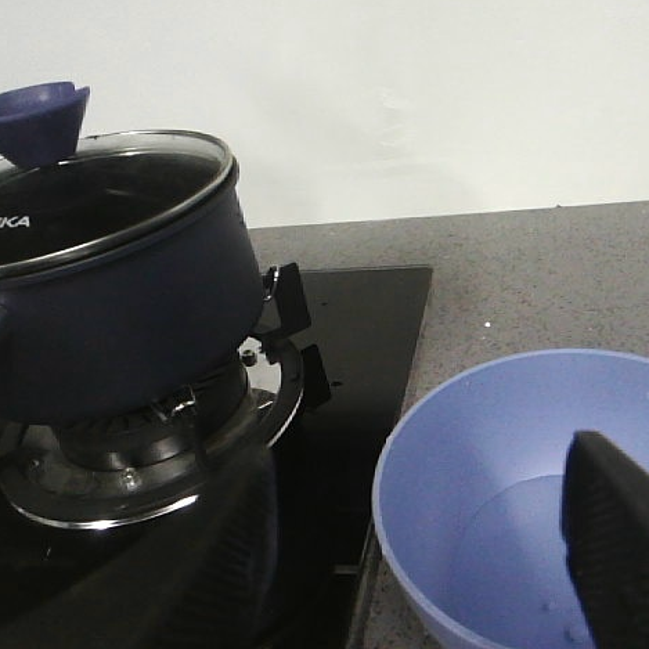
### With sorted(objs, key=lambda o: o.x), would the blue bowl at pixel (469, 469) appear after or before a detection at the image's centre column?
after

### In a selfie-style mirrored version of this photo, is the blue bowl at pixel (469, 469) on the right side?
no

